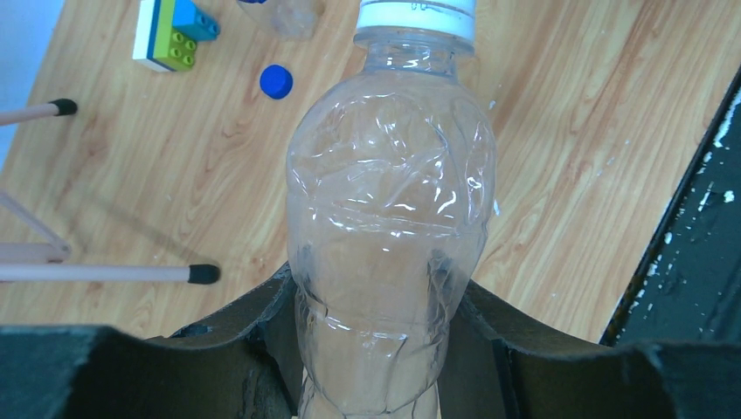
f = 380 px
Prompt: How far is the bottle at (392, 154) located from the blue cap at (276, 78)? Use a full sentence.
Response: The blue cap at (276, 78) lies at a distance from the bottle at (392, 154) of about 300 millimeters.

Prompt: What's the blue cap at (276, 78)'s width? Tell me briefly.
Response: Measured across, the blue cap at (276, 78) comes to 31 millimeters.

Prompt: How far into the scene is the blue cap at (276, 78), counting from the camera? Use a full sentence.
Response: The blue cap at (276, 78) lies at roughly 350 millimeters from the camera.

